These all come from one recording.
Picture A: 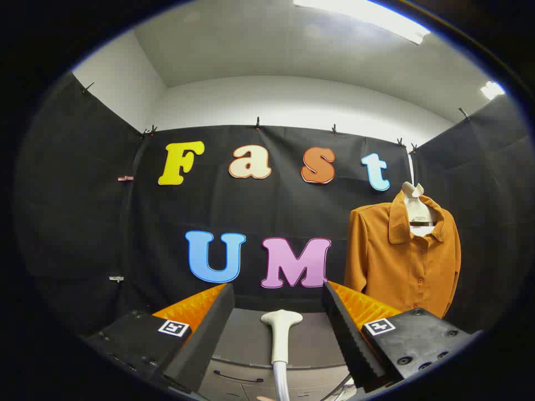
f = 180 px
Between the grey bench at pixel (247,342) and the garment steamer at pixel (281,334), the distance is 0.100 m.
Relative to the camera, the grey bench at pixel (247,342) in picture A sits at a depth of 0.312 m.
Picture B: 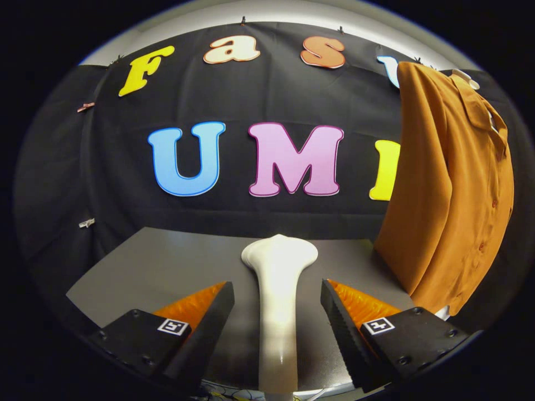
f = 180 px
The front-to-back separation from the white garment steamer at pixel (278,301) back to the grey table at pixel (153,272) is 0.076 m.
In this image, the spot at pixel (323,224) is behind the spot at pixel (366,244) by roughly 0.434 m.
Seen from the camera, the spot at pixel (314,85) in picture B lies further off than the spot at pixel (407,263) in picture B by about 0.393 m.
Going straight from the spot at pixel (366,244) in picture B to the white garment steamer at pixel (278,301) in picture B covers 0.223 m.
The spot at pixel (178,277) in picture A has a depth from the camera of 0.847 m.
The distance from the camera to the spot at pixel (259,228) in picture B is 0.734 m.
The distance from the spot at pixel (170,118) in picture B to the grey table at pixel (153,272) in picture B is 0.654 m.
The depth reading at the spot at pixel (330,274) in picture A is 0.842 m.
